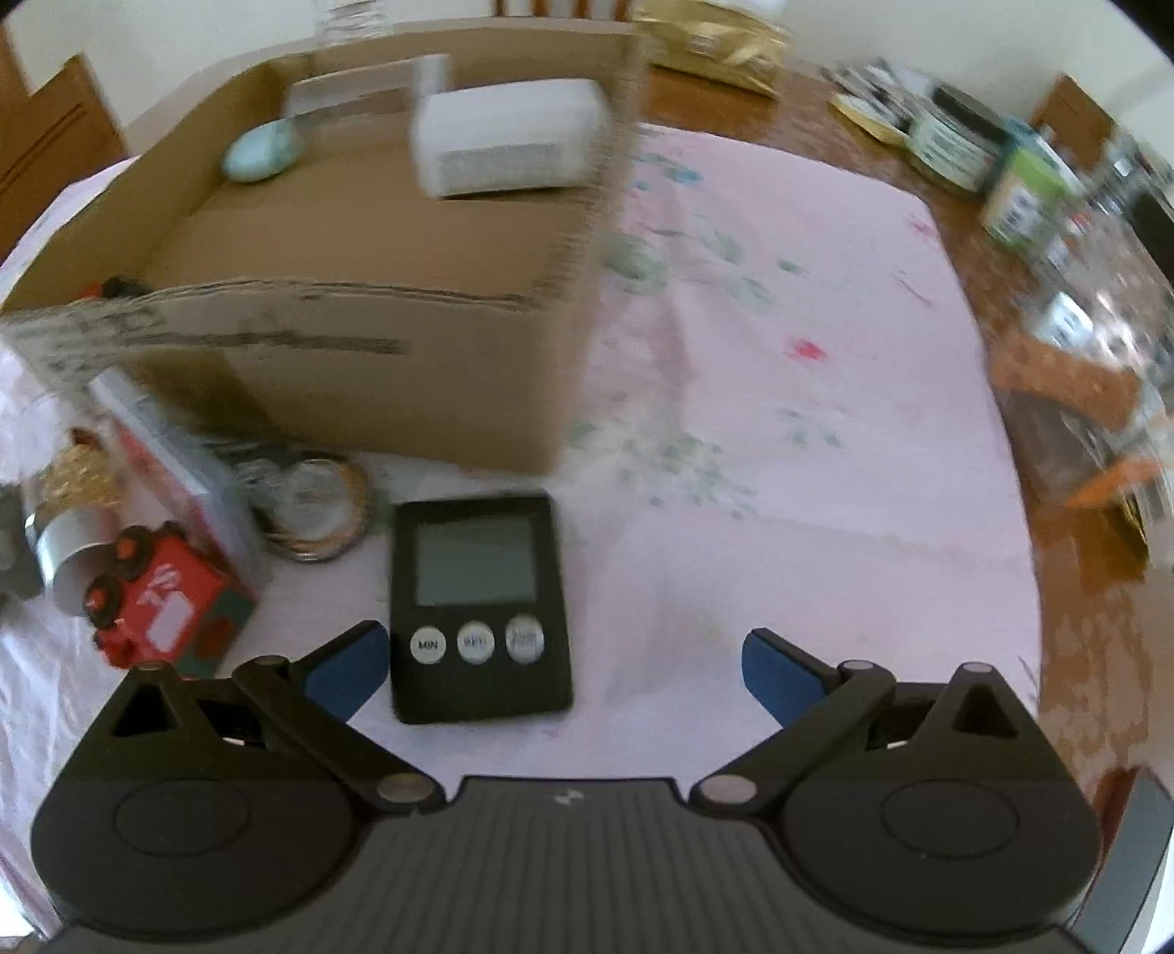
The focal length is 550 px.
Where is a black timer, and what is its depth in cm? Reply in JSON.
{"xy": [478, 614], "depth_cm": 15.3}
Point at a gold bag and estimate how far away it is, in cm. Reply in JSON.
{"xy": [748, 54], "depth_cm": 30.3}
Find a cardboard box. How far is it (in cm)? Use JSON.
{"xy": [332, 306], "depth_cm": 11.0}
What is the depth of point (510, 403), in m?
0.136
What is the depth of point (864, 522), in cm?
17.8
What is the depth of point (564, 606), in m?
0.155
